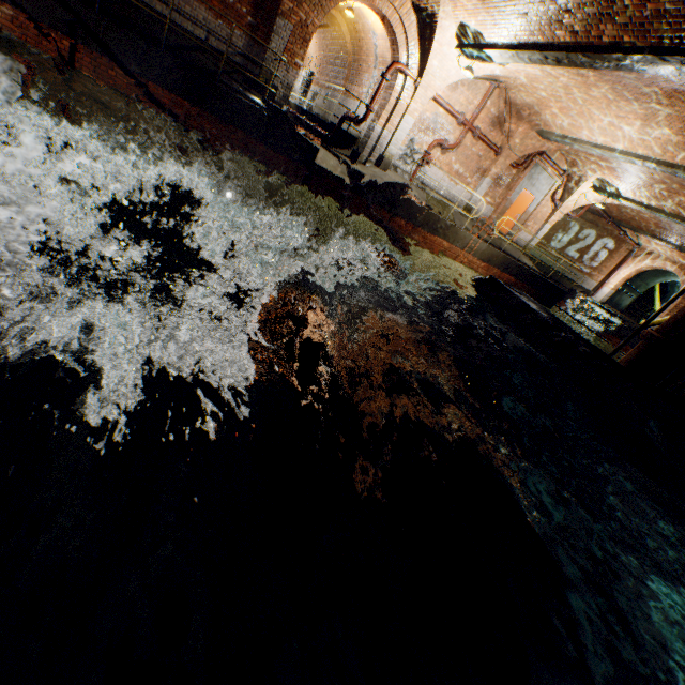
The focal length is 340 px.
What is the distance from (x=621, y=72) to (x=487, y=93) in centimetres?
693

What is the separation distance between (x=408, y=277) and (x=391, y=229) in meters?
2.60

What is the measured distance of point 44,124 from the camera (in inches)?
316

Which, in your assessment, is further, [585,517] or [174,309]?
[174,309]

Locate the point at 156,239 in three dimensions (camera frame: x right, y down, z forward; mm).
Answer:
(-5545, -3084, 10227)

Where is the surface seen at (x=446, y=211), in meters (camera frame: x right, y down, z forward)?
(4.34, -5.45, 14.24)

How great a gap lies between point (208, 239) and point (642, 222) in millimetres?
21116

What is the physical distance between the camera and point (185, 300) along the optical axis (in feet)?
31.7

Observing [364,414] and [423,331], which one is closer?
[364,414]

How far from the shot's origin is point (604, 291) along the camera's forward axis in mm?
23562

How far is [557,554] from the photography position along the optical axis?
855mm

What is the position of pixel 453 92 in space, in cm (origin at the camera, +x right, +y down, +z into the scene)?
(409, -924, 1266)

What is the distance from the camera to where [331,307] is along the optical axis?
1421 millimetres

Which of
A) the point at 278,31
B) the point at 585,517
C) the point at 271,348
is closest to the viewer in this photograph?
the point at 585,517

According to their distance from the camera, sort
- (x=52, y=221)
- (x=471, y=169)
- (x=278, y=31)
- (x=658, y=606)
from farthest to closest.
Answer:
(x=471, y=169) > (x=278, y=31) > (x=52, y=221) > (x=658, y=606)

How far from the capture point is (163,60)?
26.1 ft

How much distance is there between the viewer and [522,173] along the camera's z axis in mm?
15688

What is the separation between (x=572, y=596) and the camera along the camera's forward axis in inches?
30.6

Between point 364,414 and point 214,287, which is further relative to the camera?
point 214,287

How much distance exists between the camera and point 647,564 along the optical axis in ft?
3.05

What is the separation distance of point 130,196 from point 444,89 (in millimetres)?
11329

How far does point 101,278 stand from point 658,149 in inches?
612

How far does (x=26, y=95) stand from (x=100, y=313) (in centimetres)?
504
